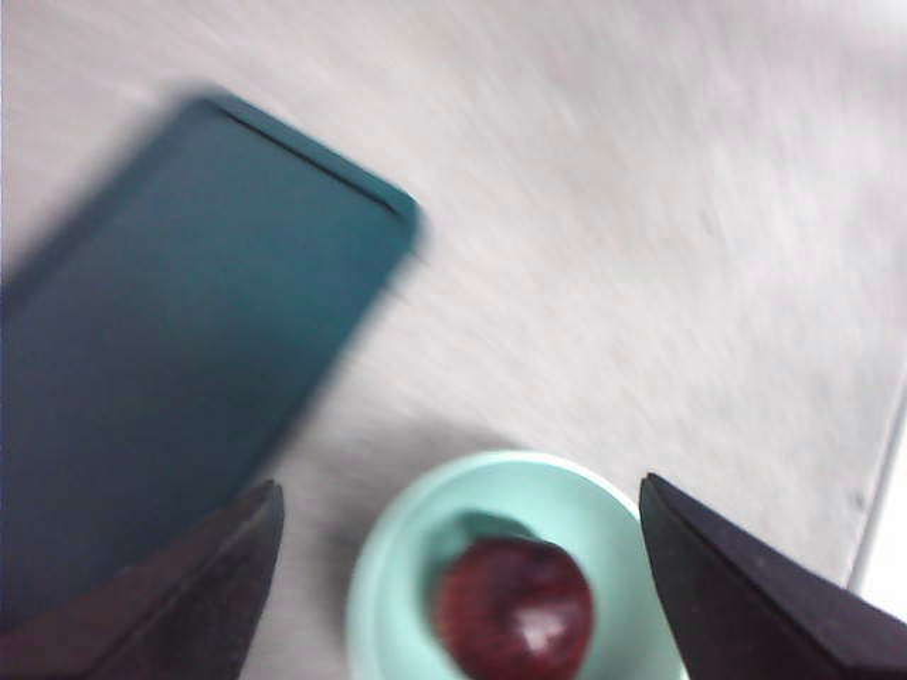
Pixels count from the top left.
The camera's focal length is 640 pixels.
What lateral correction lines the TCP up with the plum in centimeters? Format: JSON Count right as positive. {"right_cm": 1.7}
how far away is the plum from the camera in this shot
In centimeters, please. Format: JSON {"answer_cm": 23.1}
